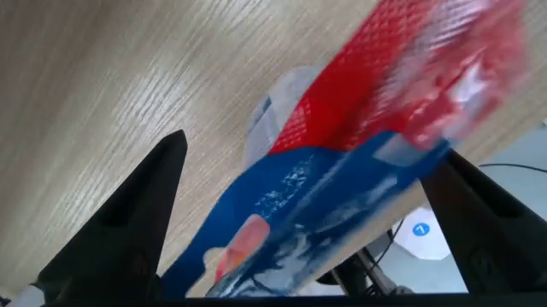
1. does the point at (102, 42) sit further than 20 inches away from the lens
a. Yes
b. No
b
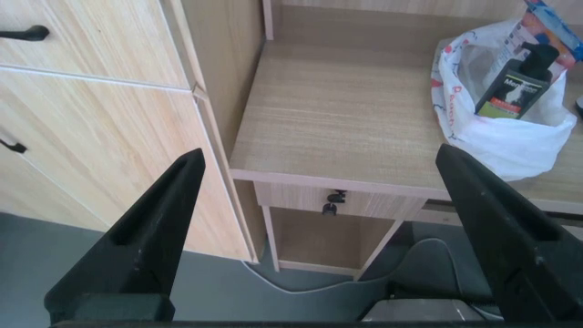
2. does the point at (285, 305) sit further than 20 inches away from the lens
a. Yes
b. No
a
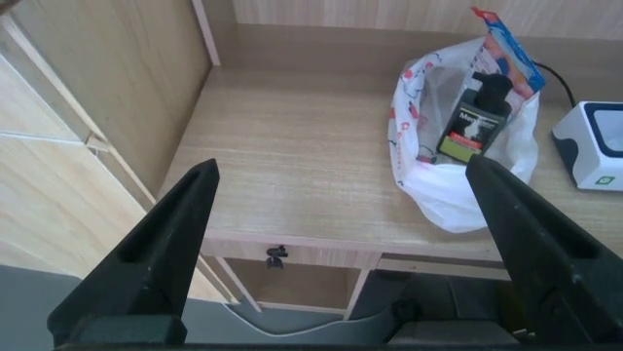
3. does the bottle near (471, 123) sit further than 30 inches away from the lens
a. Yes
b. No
b
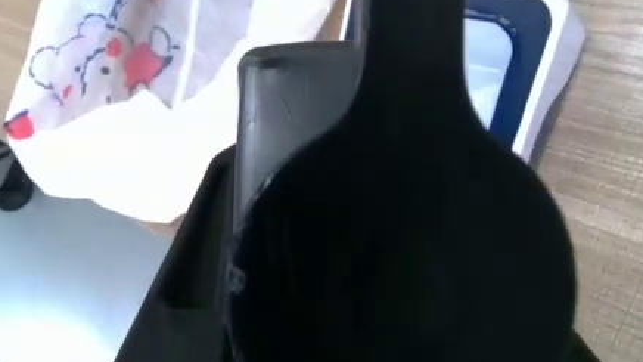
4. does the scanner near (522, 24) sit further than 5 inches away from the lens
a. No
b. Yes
b
